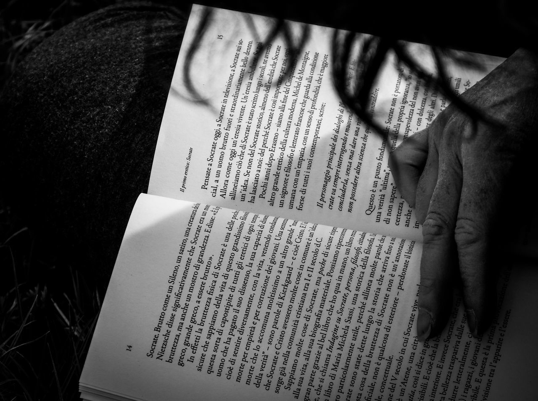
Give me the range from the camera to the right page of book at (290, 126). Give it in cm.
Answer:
37.1 cm
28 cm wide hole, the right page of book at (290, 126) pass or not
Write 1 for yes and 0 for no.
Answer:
1
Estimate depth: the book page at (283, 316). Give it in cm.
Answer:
34.8 cm
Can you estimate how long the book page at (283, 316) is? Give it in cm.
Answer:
20.4 cm
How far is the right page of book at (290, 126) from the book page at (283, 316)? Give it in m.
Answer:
0.095 m
